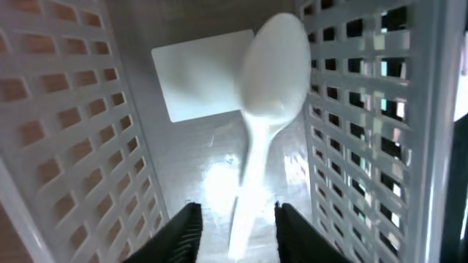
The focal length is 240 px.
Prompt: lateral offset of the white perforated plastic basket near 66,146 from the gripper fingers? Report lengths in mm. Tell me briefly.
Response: For the white perforated plastic basket near 66,146: 62 millimeters to the left.

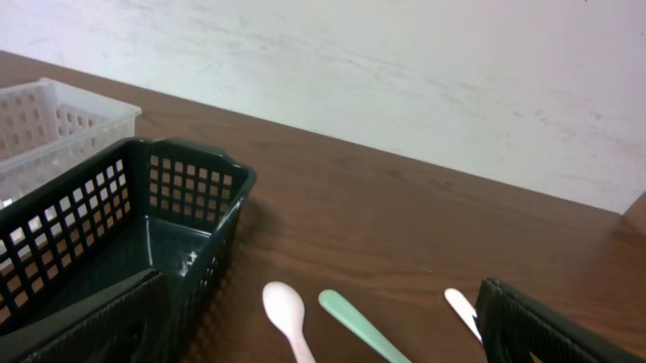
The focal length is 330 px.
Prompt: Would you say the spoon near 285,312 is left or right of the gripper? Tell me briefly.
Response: For the spoon near 285,312, it's left.

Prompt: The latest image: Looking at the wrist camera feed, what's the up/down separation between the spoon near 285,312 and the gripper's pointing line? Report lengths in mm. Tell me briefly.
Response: Nudge it 148 millimeters down.

